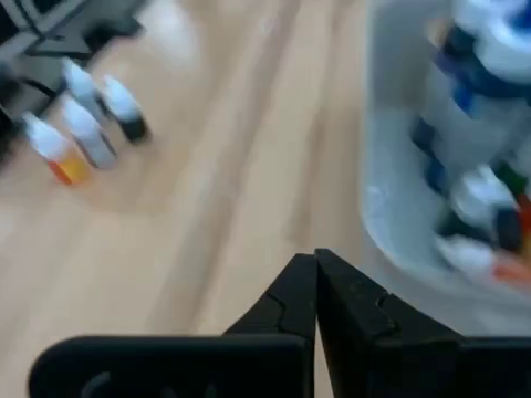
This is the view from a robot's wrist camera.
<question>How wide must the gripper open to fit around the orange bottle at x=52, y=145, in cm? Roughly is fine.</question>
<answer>2</answer>
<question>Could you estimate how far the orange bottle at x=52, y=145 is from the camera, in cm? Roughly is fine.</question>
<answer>23</answer>
